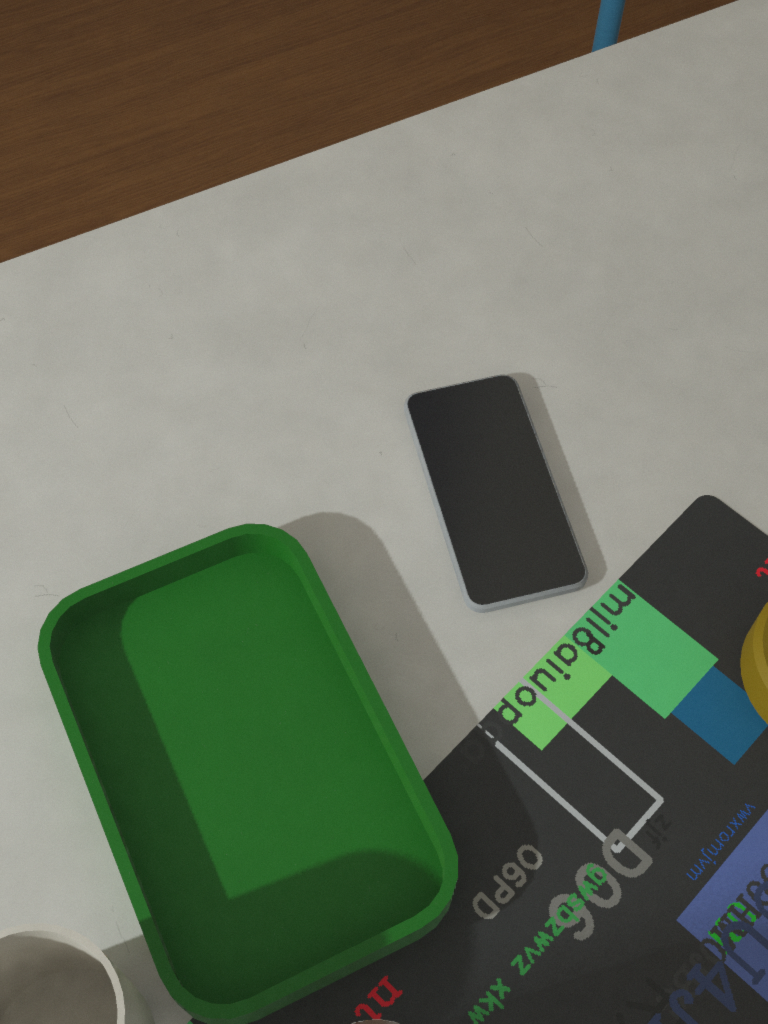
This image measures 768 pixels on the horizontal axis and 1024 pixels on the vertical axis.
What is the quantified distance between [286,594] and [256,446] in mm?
102

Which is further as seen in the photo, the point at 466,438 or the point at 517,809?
the point at 466,438

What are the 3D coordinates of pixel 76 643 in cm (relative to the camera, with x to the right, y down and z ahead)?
(-16.9, 7.2, 71.6)

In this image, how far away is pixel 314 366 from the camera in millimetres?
812

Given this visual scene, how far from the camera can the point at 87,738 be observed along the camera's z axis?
2.264ft

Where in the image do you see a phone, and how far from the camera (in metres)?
[494,494], 0.759 metres

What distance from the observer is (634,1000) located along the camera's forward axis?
63.2cm

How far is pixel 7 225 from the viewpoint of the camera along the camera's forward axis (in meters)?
1.66

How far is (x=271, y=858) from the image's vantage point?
66.0 cm

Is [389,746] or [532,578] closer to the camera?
[389,746]

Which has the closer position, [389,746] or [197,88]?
[389,746]

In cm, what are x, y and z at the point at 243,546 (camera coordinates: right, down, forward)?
(-7.9, 1.9, 73.6)

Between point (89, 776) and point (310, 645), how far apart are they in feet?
0.45

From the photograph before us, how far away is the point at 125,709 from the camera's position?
698 millimetres

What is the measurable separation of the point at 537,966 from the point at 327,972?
10.5 centimetres

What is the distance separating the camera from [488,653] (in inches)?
28.32

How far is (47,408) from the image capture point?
0.80 meters

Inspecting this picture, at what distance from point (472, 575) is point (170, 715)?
18.3cm
